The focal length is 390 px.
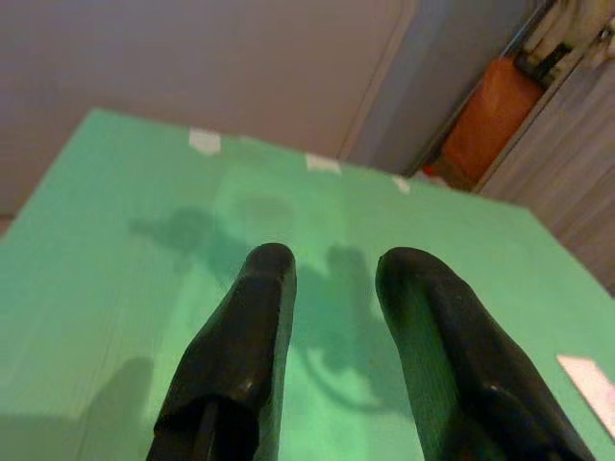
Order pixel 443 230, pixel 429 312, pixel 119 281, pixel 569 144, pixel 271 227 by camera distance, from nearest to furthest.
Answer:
pixel 429 312 → pixel 119 281 → pixel 271 227 → pixel 443 230 → pixel 569 144

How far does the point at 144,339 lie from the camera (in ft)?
0.752

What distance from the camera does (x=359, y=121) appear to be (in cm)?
109.5

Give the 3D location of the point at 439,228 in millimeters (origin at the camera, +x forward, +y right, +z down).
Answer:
(467, 155, -3)

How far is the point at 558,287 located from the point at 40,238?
53.0cm

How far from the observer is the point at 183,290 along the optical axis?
0.265 m

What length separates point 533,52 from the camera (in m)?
0.966

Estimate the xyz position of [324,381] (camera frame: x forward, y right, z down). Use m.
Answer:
(0.249, 0.008, 0.097)

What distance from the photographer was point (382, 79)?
3.373 feet

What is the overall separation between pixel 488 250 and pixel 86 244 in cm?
42.6

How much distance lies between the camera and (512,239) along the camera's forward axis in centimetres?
52.0

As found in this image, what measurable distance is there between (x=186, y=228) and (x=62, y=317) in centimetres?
11.3

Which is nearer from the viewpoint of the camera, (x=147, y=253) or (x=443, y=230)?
(x=147, y=253)

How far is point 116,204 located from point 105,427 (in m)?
0.175

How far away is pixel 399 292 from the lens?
0.290 feet

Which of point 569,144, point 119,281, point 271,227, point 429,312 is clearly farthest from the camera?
point 569,144

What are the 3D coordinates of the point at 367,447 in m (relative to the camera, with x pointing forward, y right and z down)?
(0.226, 0.033, 0.127)

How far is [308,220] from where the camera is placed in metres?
0.380

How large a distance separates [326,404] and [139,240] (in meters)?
0.175

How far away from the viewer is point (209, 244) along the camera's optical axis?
30.7 cm

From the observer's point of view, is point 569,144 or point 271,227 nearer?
point 271,227

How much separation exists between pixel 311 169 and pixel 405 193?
0.130 meters

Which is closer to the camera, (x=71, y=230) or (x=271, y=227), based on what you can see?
(x=71, y=230)
